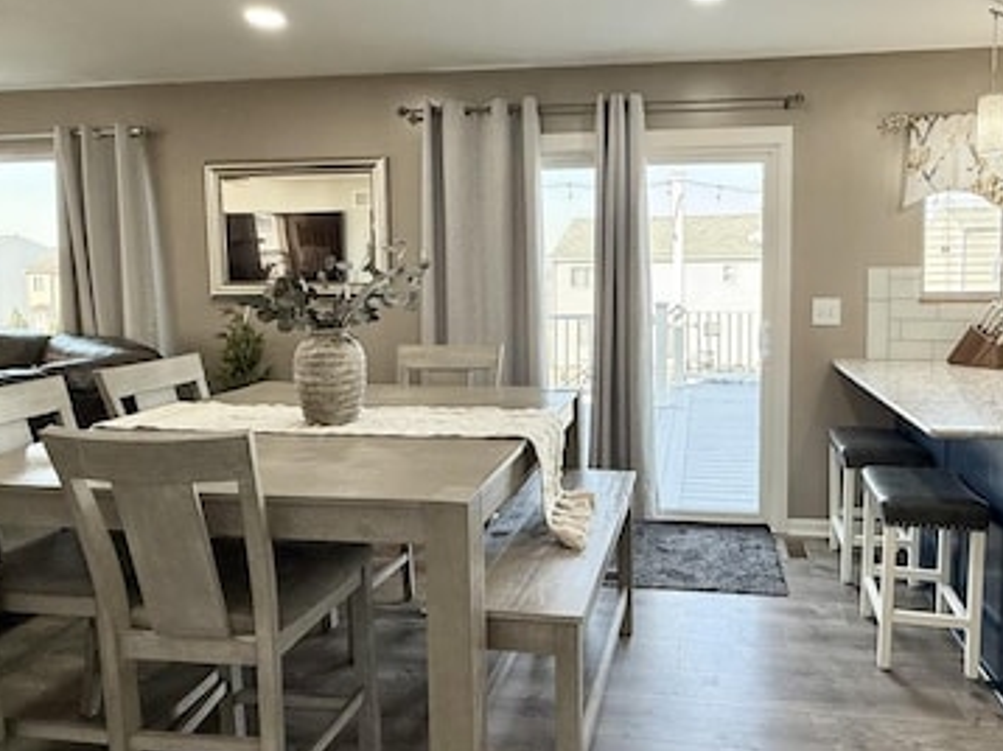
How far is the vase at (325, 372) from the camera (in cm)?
224.2
